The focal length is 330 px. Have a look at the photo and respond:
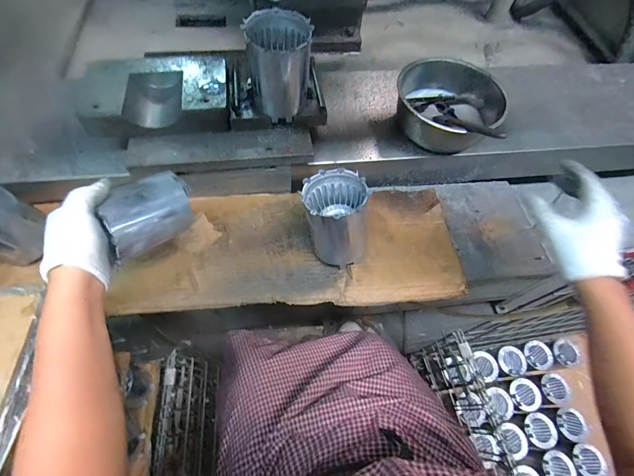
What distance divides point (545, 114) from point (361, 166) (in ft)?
1.38

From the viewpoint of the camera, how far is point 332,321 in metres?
1.15

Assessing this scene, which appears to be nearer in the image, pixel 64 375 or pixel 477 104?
pixel 64 375

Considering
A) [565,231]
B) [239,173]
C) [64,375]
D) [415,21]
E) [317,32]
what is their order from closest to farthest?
[64,375], [565,231], [239,173], [317,32], [415,21]

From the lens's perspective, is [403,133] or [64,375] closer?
[64,375]

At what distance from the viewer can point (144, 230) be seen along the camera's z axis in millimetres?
392

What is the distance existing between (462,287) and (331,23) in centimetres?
76.2

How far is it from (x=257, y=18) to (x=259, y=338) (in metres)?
0.63

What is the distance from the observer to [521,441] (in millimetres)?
896

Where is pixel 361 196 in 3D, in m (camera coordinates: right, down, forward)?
(0.065, -0.061, 0.480)

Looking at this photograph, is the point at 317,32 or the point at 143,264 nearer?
the point at 143,264

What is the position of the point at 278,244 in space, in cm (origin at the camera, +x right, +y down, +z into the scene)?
(-6.4, 1.1, 54.2)

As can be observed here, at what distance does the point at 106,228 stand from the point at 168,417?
1.821 ft

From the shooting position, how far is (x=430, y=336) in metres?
1.25

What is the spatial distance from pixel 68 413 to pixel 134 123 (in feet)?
1.26

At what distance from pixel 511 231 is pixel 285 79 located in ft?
1.50

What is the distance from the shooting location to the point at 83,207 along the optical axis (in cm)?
32.7

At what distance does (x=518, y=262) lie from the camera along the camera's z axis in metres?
0.55

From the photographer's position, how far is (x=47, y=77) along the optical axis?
70.4 centimetres

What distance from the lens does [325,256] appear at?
50.6 centimetres

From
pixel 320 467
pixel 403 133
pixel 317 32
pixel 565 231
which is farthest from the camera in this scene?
pixel 317 32

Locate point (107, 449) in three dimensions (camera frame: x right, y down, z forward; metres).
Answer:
(-0.182, 0.183, 0.284)

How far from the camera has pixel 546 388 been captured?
0.96 m
